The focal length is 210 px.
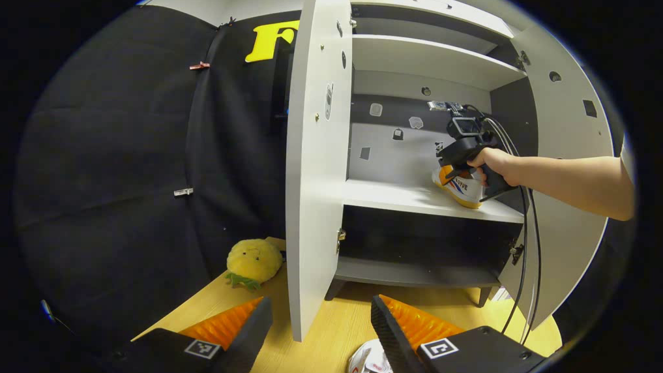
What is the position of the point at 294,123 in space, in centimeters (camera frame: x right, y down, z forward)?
(-3.2, -6.4, 17.6)

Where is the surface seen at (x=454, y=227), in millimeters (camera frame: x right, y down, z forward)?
(430, 150, 619)

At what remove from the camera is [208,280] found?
859 mm

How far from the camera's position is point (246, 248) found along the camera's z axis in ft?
1.791

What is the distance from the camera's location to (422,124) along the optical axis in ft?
2.000

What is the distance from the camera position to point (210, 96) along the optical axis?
0.776 metres

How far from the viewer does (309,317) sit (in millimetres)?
268

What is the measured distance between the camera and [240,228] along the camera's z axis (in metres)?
0.897

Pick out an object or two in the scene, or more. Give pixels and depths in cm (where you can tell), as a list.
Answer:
- shoe cabinet (425, 194): 50.6 cm
- cable (524, 248)
- yellow plush toy (253, 262): 52.3 cm

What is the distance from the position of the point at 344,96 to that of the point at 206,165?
2.541 feet

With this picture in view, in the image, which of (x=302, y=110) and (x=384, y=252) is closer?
(x=302, y=110)

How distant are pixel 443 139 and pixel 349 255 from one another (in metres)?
0.510

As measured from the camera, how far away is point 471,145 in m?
0.314

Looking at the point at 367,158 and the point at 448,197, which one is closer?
the point at 448,197

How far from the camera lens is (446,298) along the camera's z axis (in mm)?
463

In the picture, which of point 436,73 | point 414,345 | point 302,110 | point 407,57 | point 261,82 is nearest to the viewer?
point 414,345

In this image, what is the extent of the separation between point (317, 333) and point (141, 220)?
76.1cm

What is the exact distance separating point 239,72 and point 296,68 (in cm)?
88.2
